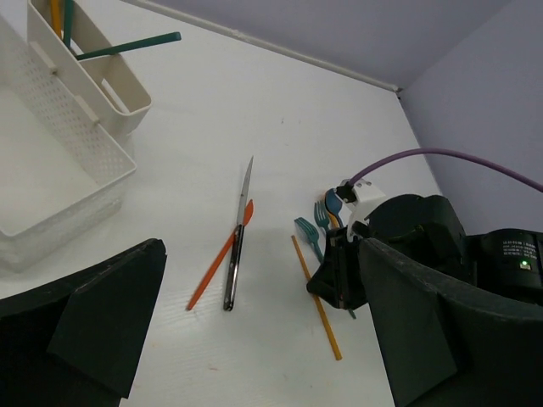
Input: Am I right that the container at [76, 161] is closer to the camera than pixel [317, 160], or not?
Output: yes
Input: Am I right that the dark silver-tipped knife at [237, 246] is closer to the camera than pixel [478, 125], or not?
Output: yes
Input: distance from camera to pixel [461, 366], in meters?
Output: It's 0.068 m away.
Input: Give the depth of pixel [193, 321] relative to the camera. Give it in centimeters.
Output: Around 38.6 cm.
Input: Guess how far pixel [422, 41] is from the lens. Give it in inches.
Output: It's 32.0 in away.
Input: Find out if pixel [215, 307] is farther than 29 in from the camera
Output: no
